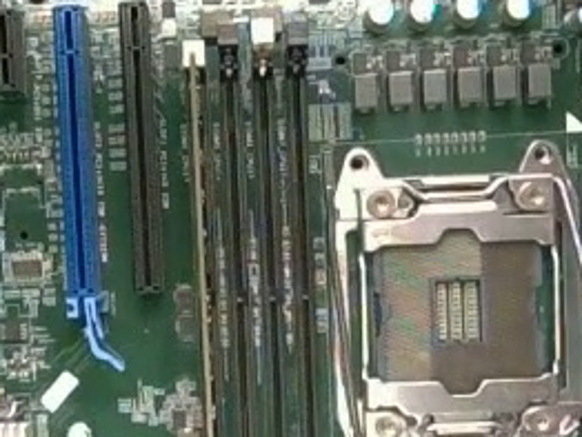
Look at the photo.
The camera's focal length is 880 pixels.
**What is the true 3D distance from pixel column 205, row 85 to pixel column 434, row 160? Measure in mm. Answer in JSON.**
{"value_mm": 75}

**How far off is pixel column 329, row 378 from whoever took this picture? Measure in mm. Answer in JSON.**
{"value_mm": 279}

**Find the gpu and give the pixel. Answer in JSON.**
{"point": null}

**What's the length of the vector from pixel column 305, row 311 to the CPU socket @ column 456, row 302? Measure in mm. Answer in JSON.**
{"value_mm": 47}

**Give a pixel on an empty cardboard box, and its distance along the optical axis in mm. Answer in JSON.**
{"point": null, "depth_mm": null}

